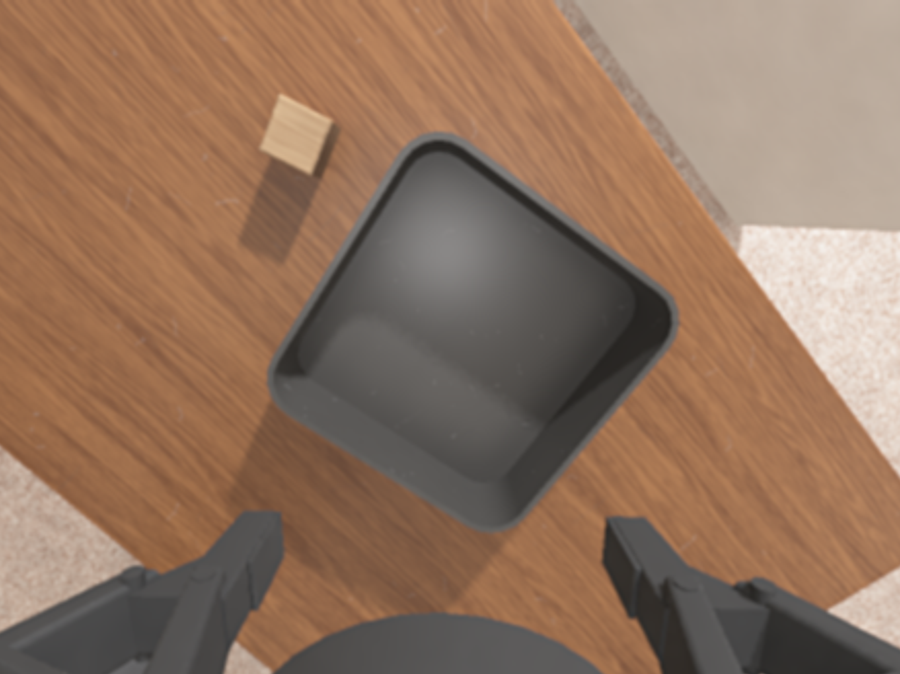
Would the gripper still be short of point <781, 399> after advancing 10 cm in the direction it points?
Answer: Yes.
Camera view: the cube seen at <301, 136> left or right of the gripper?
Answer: Left.
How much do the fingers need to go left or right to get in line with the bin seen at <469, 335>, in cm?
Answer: Right by 1.9 cm.
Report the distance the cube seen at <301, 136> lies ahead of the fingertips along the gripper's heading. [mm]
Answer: 207 mm.
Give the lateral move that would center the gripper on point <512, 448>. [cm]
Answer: Right by 5.3 cm.
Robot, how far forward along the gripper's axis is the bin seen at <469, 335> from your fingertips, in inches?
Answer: 9.5 in.
